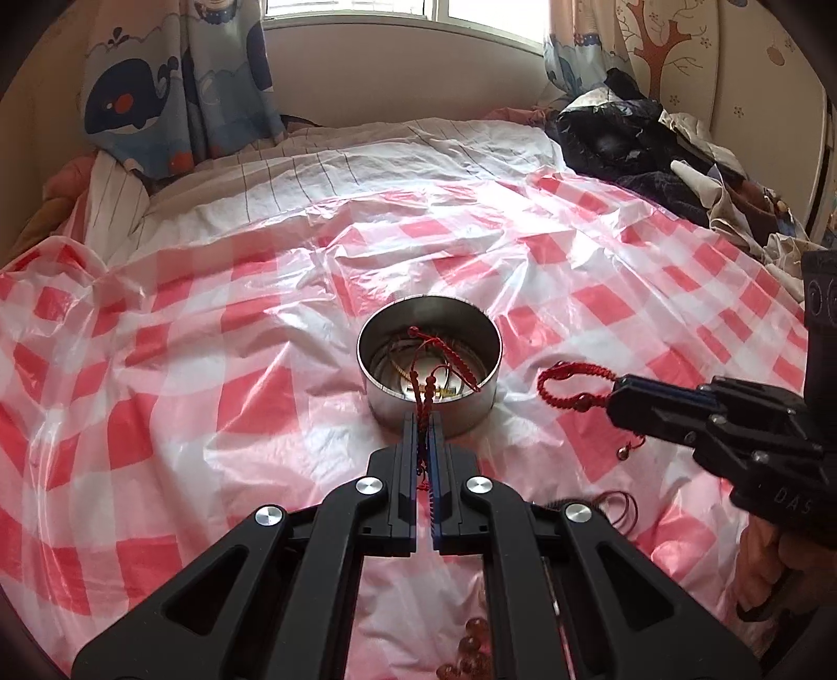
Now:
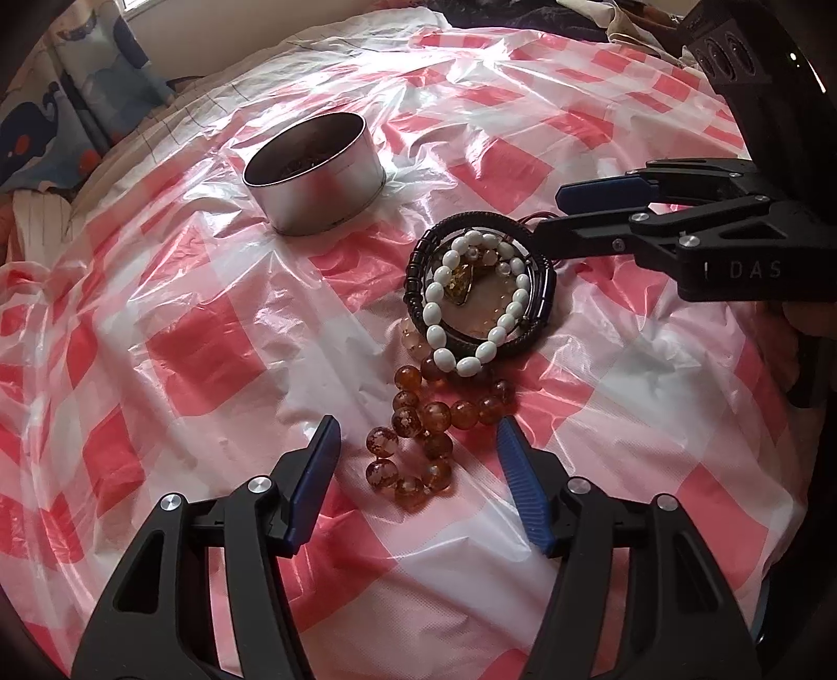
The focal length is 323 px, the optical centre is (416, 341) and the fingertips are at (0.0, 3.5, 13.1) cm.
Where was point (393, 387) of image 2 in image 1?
[463, 629]
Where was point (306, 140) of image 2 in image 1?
[426, 314]
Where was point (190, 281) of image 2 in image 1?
[284, 465]
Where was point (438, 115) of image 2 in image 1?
[556, 324]
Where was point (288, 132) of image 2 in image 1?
[411, 301]
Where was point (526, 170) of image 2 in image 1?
[620, 438]
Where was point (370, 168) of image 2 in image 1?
[489, 391]
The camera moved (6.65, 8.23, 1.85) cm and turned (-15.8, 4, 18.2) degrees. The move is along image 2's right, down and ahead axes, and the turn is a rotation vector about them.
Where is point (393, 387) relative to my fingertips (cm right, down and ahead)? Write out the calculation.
Match in image 1: (463, 629)
Lens distortion: too large to triangulate
Depth ≈ 13.7 cm
Right of the camera = (x - centre x) × depth / focal length = (393 - 416) × 13.7 / 323 = -1.0 cm
Down from the camera = (y - centre y) × depth / focal length = (387 - 341) × 13.7 / 323 = 2.0 cm
From the fingertips = (right, down, depth) - fingertips = (-1.0, 2.0, 13.7) - (0.0, 3.5, 13.1) = (-1.0, -1.5, 0.6) cm
If I closed now, would that point be between the fingertips? maybe
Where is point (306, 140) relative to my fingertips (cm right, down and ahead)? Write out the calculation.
Match in image 1: (426, 314)
Lens distortion: too large to triangulate
Depth ≈ 22.2 cm
Right of the camera ≈ -9.2 cm
Down from the camera ≈ -16.8 cm
From the fingertips = (right, down, depth) - fingertips = (-9.2, -16.8, 22.2) - (0.0, 3.5, 13.1) = (-9.2, -20.3, 9.1) cm
If I closed now, would that point be between the fingertips? no
